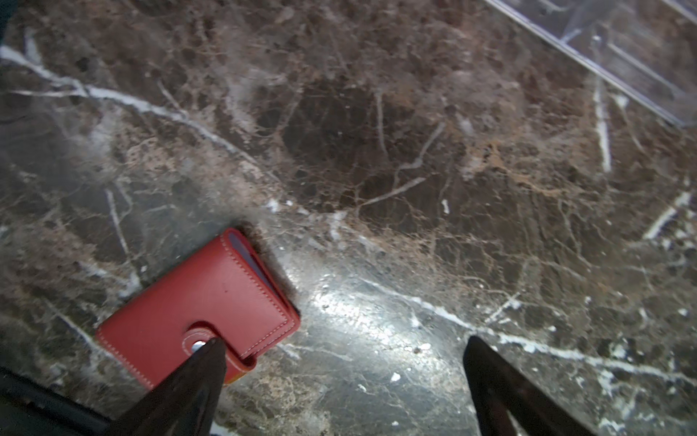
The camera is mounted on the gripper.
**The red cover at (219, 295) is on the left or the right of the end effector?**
left

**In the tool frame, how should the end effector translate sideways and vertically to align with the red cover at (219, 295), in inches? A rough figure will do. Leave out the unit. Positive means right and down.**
-3, 1

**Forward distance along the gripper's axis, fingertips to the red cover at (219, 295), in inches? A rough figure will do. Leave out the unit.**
2

